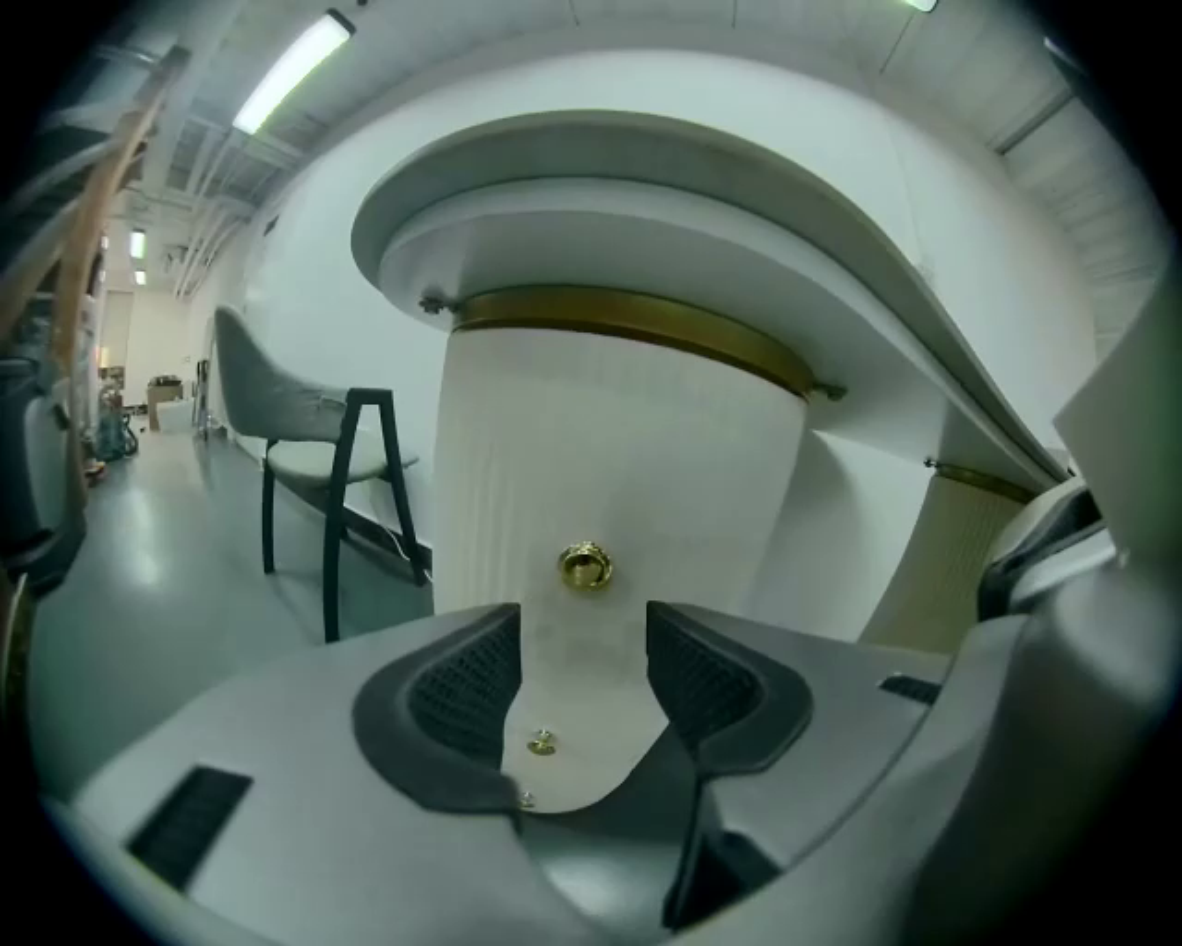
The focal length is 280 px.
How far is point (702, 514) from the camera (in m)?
0.149
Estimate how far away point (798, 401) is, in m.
0.154
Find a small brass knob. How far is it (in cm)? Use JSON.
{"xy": [584, 566], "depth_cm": 14.7}
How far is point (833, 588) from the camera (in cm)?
61.1
